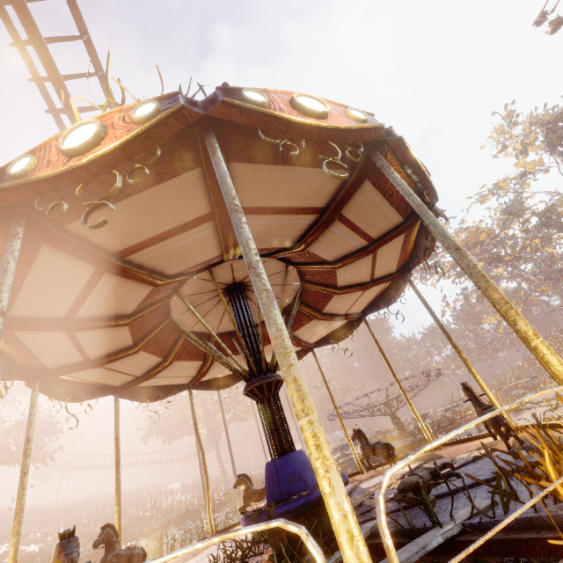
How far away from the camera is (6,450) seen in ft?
69.9

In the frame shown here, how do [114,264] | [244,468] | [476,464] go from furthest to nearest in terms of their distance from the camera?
[244,468], [476,464], [114,264]

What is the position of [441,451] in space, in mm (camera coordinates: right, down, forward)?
(3257, 3472, 5742)

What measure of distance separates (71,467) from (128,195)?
55.4 meters

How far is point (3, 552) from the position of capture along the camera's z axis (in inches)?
843

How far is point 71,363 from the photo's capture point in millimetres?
4895

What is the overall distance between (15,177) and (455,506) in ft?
17.0

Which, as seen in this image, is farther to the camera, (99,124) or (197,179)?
(197,179)

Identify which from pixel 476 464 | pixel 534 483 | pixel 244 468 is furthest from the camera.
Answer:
pixel 244 468

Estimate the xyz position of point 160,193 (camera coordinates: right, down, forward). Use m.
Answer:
(-1.22, -0.88, 2.85)

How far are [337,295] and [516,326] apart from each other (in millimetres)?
4010

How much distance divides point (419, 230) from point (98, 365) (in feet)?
21.0

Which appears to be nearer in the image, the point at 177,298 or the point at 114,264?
the point at 114,264

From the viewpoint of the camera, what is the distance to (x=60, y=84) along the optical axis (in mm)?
8828

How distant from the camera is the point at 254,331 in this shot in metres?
5.34

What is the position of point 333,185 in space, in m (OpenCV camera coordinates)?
(0.65, -1.20, 3.50)

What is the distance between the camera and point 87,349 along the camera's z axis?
183 inches

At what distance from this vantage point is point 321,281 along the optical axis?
5.91 meters

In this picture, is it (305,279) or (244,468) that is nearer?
(305,279)

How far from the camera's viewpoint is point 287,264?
16.9 feet

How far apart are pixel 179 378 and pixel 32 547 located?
99.4 feet

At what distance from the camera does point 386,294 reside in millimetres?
7164

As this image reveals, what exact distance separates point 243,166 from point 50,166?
5.31ft
